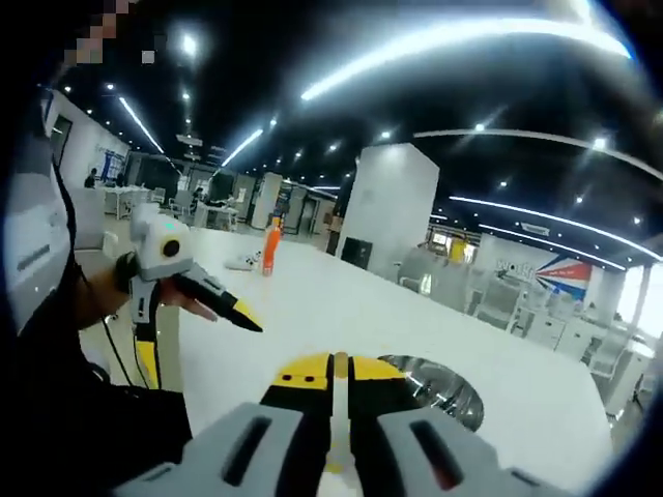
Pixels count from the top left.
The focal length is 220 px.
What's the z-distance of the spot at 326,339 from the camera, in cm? I'd estimate 51.4 cm.
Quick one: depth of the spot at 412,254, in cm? Depth: 263.5 cm.
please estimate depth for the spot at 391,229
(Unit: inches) 123.3 in, roughly.
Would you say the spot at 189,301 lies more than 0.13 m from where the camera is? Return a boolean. True
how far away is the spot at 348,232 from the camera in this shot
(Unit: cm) Roughly 373.9 cm from the viewpoint.
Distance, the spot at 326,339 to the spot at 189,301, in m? About 0.350 m, straight-line.
